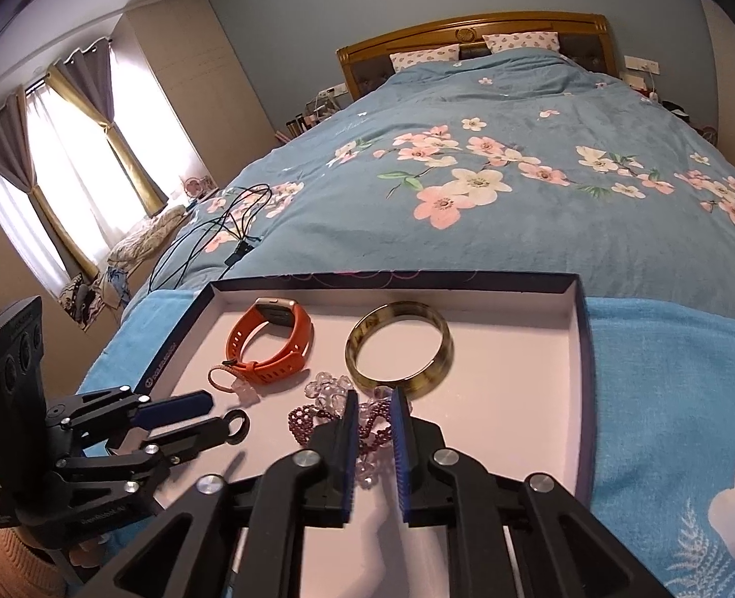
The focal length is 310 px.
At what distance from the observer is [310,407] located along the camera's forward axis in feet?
0.52

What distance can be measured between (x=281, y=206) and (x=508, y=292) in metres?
0.70

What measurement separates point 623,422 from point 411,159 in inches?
18.97

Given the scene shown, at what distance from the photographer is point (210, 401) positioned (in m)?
0.18

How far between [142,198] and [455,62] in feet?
7.72

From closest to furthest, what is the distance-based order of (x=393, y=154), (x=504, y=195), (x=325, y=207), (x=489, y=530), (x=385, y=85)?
(x=489, y=530) → (x=504, y=195) → (x=325, y=207) → (x=393, y=154) → (x=385, y=85)

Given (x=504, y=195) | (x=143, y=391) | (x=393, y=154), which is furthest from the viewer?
(x=393, y=154)

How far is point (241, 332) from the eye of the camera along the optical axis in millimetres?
226

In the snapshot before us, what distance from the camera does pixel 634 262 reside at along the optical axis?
0.24 m

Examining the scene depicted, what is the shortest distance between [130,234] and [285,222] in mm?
2216

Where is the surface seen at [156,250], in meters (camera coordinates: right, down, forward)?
(-1.430, -0.355, 1.760)

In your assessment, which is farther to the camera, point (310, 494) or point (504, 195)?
point (504, 195)

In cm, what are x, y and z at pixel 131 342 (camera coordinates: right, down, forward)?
(-32.1, 5.1, 33.2)

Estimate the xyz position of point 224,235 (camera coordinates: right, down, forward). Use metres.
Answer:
(-0.367, -0.169, 0.738)

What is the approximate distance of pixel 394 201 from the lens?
0.41m

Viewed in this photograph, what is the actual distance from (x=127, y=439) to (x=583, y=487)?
29.7 cm

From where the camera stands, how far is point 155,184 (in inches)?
75.14

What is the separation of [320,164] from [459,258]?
625 millimetres

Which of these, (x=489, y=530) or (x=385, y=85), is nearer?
(x=489, y=530)

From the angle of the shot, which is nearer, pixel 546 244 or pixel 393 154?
pixel 546 244

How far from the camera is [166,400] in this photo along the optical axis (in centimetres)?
16.0

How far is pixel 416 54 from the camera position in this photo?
4.730ft

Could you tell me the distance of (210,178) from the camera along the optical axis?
2099 mm
